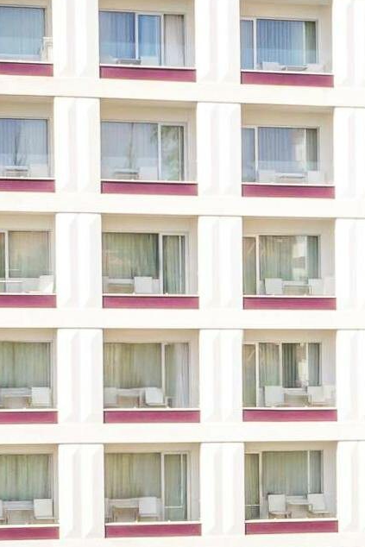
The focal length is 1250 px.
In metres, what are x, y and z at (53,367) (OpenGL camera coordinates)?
(-2.81, -2.04, -27.26)

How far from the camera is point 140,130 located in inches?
1101

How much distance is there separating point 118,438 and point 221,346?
299 centimetres

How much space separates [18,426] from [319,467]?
684cm

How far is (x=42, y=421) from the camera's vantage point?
26710mm

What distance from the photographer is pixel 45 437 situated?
26557 mm

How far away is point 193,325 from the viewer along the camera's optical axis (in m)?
27.1

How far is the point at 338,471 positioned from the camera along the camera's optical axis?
27497 mm

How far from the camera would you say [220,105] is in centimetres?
2743

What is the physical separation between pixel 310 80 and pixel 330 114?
914mm

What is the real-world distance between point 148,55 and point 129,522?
1031 cm

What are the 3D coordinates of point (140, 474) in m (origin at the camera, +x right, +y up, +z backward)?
(-0.93, -4.45, -27.53)

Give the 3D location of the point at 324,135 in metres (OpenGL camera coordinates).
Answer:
(3.22, 3.11, -28.40)

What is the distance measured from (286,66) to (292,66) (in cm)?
12

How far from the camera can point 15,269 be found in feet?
89.7

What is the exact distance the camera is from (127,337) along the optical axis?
2748cm

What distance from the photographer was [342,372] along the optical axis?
27.6 m

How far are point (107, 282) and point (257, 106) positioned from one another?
510 cm
